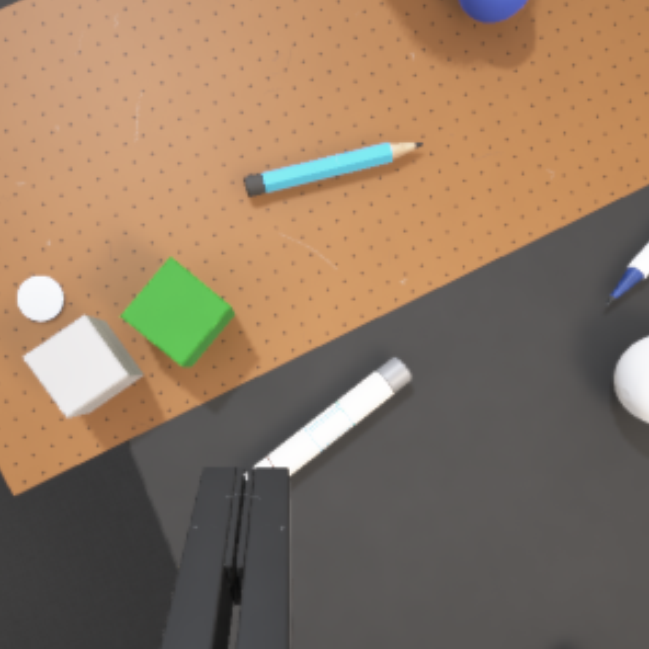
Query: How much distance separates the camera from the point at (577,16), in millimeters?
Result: about 326 mm
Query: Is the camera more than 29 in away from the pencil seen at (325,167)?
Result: no
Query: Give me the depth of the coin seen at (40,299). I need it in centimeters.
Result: about 27.7 cm
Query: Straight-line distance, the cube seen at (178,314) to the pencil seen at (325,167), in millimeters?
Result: about 110 mm
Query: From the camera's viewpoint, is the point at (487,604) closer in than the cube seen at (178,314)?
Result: no
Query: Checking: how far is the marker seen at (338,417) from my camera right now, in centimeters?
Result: about 27.6 cm
